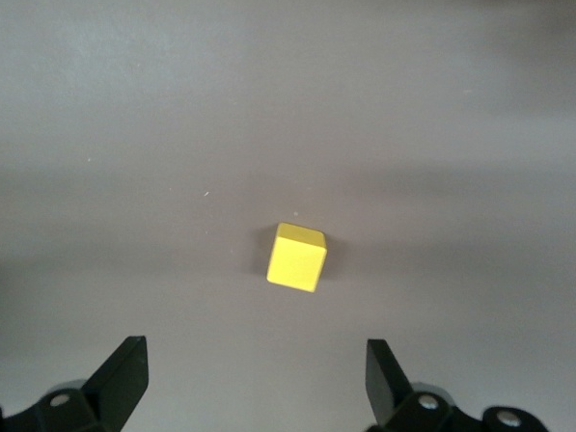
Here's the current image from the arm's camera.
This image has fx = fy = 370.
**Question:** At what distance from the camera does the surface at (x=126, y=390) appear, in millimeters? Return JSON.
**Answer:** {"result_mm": 131}

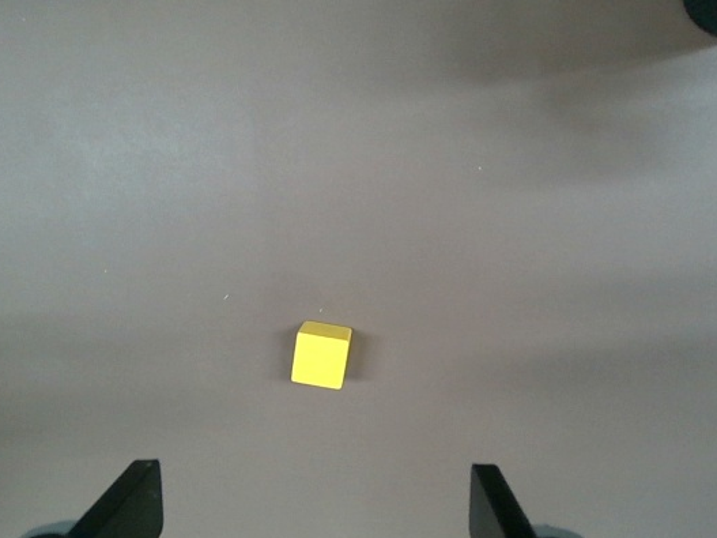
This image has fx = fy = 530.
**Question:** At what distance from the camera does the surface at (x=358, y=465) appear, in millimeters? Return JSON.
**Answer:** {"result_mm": 557}

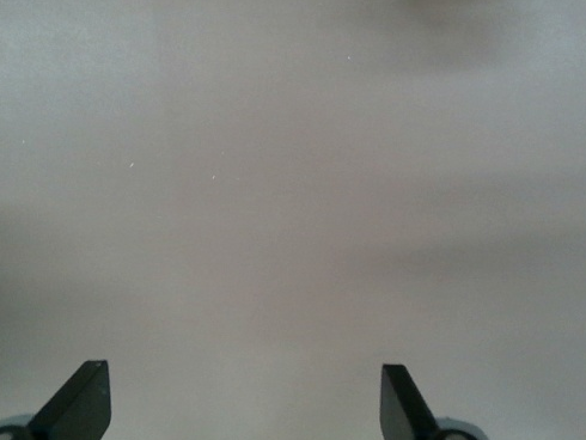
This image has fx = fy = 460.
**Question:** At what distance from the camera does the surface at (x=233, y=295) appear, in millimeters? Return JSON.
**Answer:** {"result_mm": 593}

